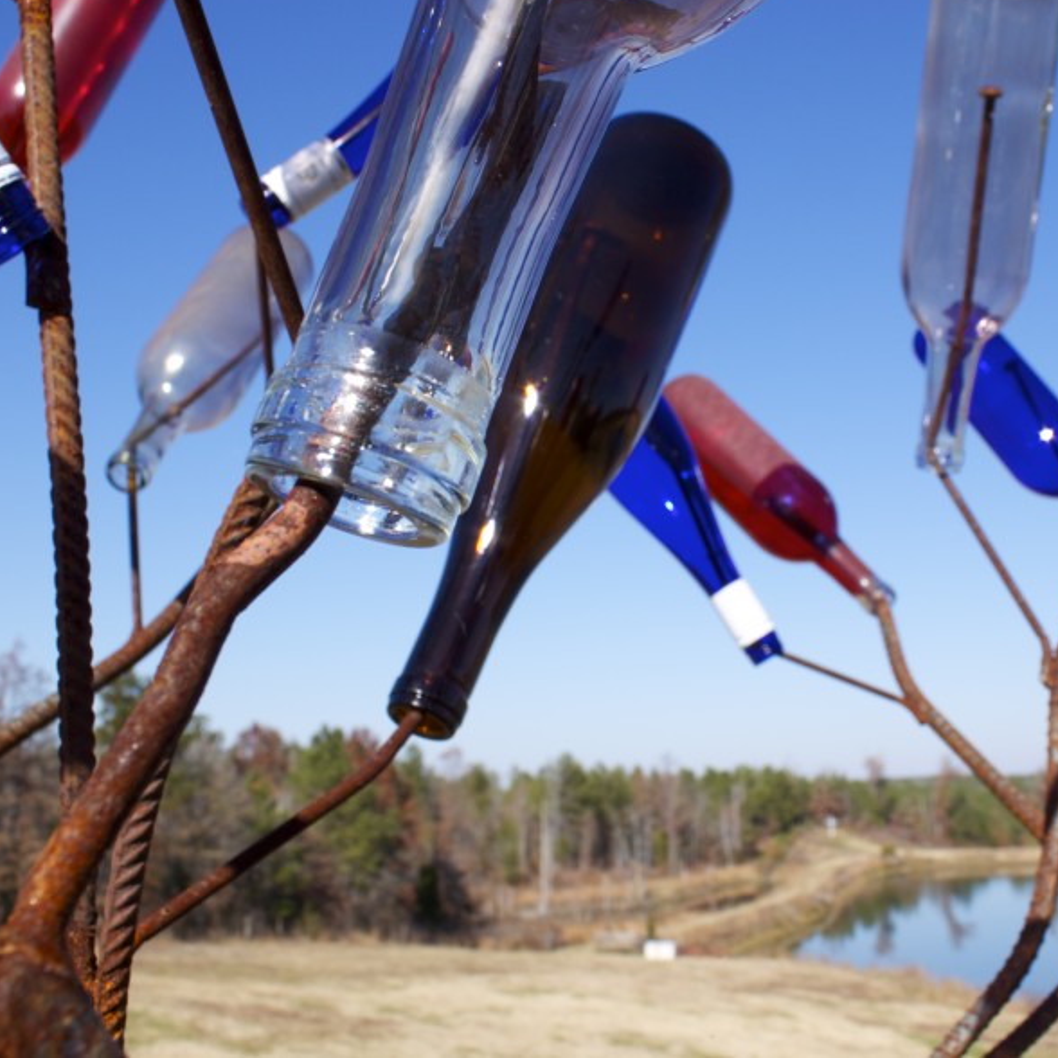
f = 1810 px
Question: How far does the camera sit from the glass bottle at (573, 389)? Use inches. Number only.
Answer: 33.4

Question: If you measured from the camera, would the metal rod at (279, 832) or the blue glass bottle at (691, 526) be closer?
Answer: metal rod

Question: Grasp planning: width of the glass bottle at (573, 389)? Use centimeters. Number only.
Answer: 6.4

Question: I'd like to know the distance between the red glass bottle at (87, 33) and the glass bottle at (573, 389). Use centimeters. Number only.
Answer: 54.1

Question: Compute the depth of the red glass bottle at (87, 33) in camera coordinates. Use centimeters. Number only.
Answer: 119.3

